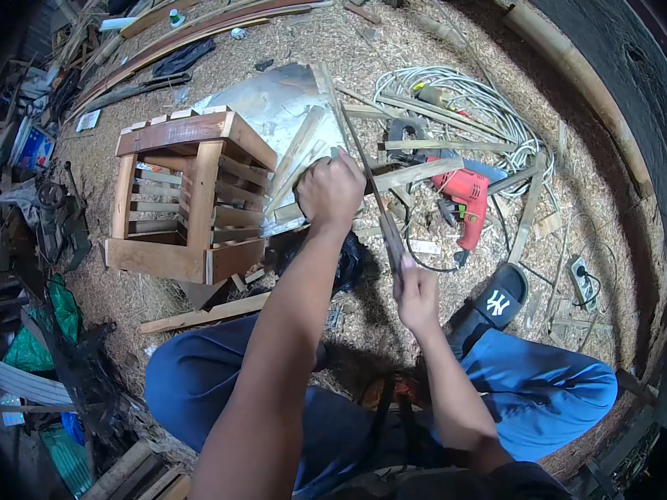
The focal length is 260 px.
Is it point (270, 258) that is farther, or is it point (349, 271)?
point (270, 258)

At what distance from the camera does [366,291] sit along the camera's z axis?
60.3 centimetres

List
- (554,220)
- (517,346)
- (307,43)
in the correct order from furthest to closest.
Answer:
(307,43) → (554,220) → (517,346)

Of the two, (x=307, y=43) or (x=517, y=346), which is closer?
(x=517, y=346)

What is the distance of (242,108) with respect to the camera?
0.404 metres

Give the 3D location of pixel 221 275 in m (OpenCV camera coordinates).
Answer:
(-0.123, 0.028, 0.263)

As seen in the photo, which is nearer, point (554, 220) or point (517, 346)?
point (517, 346)

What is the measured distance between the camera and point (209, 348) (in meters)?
0.244

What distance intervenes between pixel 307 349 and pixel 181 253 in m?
0.166

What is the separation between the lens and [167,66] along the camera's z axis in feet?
1.991

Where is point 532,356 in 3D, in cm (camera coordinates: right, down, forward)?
(41.4, 22.1, 38.4)

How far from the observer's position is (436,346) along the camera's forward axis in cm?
32.9

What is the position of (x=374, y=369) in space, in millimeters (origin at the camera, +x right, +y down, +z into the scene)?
(102, 308, 604)

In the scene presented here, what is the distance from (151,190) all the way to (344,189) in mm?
304

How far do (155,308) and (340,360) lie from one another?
59.2 centimetres

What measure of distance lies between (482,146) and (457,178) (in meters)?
0.139

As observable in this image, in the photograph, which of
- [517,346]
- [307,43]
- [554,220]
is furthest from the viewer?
[307,43]

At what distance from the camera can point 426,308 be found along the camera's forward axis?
12.98 inches

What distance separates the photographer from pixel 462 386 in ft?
1.005

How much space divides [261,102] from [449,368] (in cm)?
54.2

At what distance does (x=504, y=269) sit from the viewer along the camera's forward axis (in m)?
0.536

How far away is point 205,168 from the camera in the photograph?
0.774ft

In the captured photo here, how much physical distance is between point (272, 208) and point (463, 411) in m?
0.445
